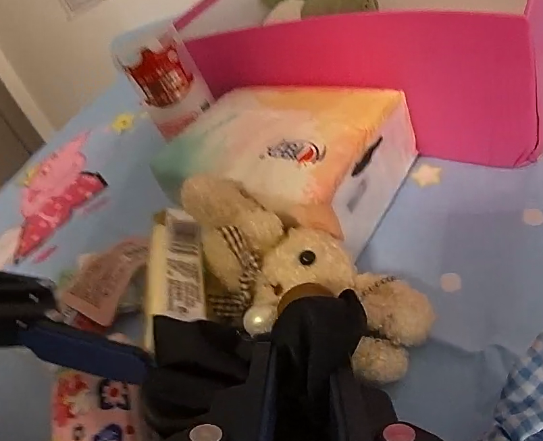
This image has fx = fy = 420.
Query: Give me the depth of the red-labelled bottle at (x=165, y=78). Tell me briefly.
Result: 24.4 centimetres from the camera.
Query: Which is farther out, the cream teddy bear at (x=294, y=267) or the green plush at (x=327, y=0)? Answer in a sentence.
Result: The more distant is the green plush.
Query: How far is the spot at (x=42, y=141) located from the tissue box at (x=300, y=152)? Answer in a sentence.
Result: My estimate is 155.7 centimetres.
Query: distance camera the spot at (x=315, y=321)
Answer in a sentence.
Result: Its depth is about 11.0 centimetres.
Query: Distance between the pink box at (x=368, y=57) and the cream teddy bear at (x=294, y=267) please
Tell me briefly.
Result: approx 11.6 centimetres
